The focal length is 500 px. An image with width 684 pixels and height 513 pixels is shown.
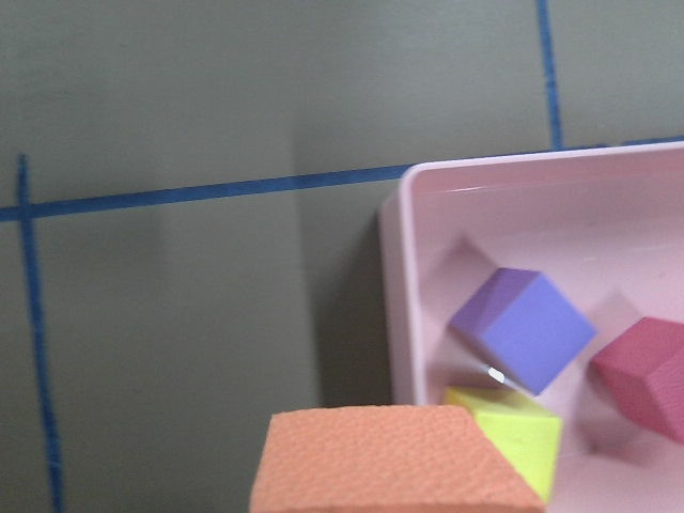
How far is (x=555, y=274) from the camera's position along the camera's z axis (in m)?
0.402

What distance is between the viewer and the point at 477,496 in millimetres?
95

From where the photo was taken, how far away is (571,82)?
403 mm

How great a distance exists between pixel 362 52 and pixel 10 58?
0.249 m

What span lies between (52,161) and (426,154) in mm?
272

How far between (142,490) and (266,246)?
0.199 metres

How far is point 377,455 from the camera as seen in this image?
0.107 meters

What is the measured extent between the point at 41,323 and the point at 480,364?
1.071 feet

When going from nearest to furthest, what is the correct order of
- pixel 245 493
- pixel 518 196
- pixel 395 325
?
pixel 395 325 < pixel 245 493 < pixel 518 196

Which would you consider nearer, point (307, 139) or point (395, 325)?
point (395, 325)

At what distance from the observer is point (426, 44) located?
1.262 ft

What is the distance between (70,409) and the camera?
35.2 cm

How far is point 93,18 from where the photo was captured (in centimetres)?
34.9

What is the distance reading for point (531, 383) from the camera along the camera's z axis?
33.3cm

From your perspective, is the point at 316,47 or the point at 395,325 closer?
the point at 395,325

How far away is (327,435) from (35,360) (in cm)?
31.8

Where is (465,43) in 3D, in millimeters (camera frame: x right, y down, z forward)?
(96, -169, 389)

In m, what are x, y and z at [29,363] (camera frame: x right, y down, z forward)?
(-0.220, 0.073, 0.348)

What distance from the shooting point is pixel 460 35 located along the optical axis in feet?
1.274

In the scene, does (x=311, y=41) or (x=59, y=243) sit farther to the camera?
(x=311, y=41)

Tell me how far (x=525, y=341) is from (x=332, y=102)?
8.69 inches

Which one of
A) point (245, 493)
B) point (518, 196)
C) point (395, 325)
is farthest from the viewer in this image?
point (518, 196)

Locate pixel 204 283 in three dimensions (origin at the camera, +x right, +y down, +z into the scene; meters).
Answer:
(-0.101, 0.018, 0.364)
